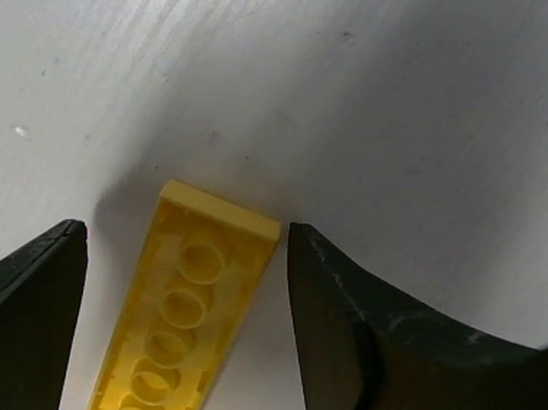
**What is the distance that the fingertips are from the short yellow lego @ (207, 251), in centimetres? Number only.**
0.9

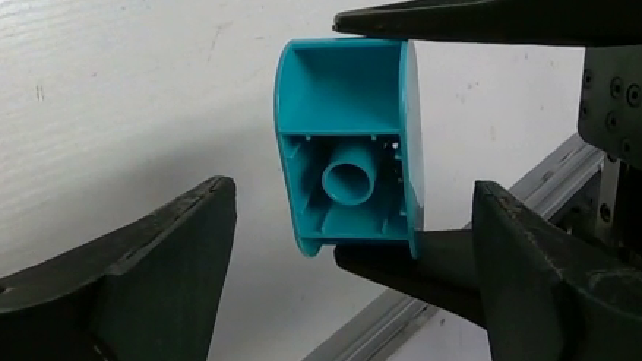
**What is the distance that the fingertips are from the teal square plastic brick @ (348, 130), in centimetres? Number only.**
2.0

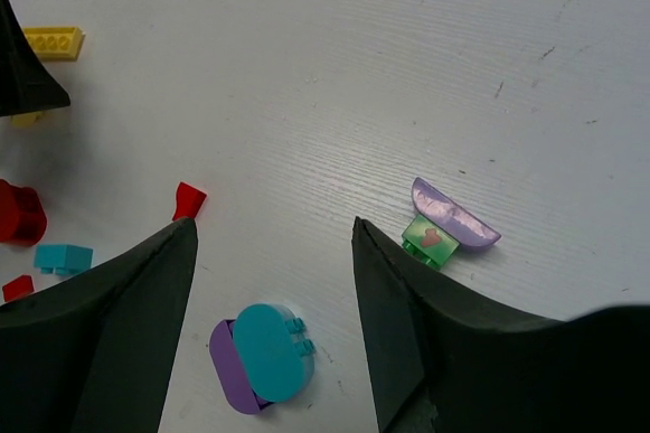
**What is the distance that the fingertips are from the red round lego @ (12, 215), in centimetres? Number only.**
33.5

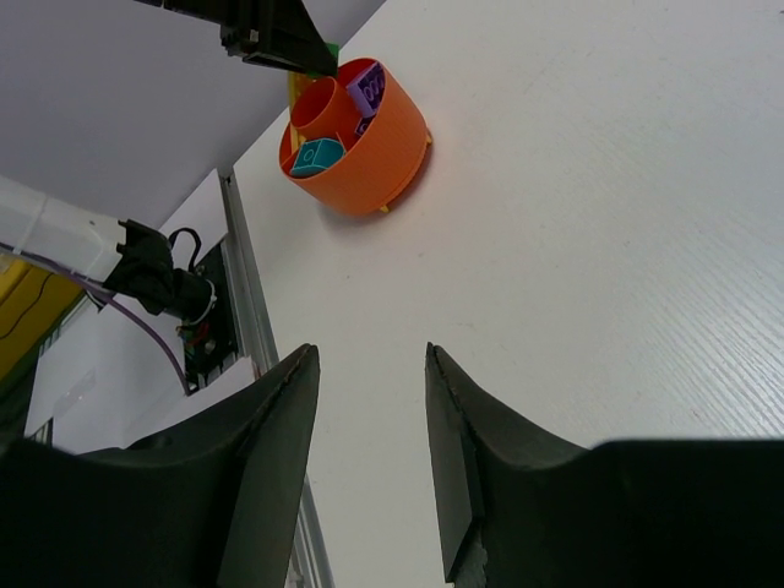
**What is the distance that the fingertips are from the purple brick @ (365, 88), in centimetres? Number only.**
36.2

